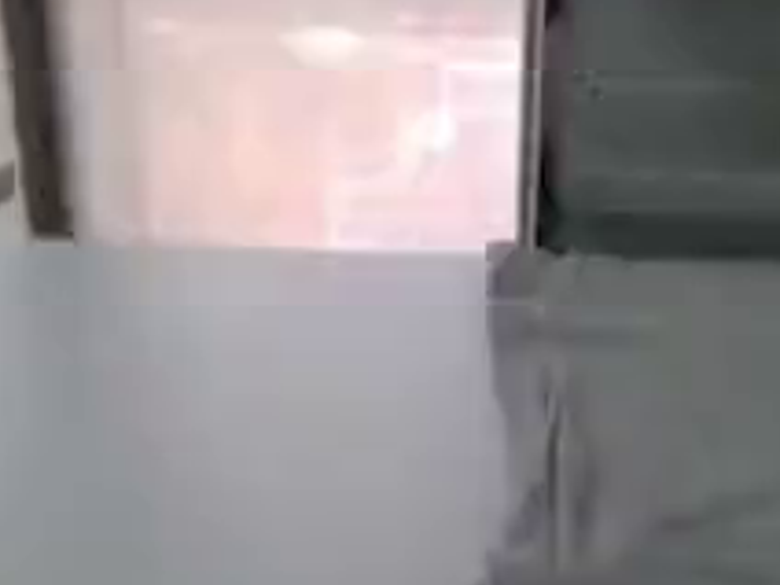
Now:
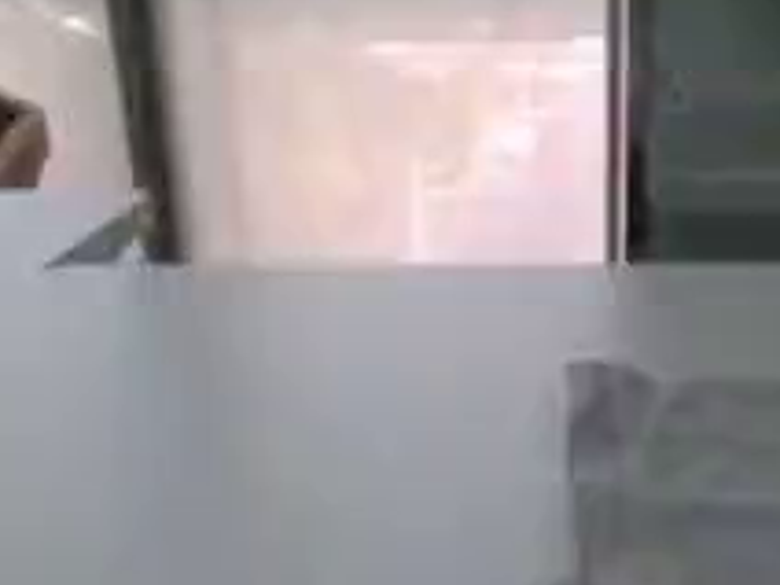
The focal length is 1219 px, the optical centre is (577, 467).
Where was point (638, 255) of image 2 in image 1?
[548, 247]
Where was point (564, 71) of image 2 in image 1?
[479, 63]
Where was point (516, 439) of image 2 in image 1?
[386, 447]
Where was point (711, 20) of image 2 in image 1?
[632, 15]
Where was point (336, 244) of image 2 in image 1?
[235, 230]
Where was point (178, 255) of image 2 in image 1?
[63, 229]
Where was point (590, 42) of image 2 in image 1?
[505, 32]
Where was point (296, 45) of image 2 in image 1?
[198, 19]
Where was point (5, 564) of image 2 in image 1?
out of view
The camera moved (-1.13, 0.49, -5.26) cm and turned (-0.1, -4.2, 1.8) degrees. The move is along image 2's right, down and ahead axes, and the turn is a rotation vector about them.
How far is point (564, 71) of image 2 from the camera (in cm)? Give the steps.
Match in image 1: (479, 63)
Lens distortion: small
Without the rotation = (479, 63) rotated by (0.1, 4.2, -1.8) degrees = (556, 64)
Disparity in x = 556 − 564 = -8 px, too small to triangulate
Depth ≈ 171.0 cm
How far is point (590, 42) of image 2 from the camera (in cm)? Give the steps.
Match in image 1: (505, 32)
Lens distortion: small
Without the rotation = (505, 32) rotated by (0.1, 4.2, -1.8) degrees = (581, 32)
Disparity in y = 32 − 42 = -10 px
Pixels from centre = 32 − 467 = -435 px
Depth = (focal length × move down − pixels from centre × move ahead) / disparity = (1219 × 0.49 − (-435) × (-5.26)) / (-10) = (597.31 − 2288.1) / (-10) = -1690.79 / (-10) = 169.1 cm
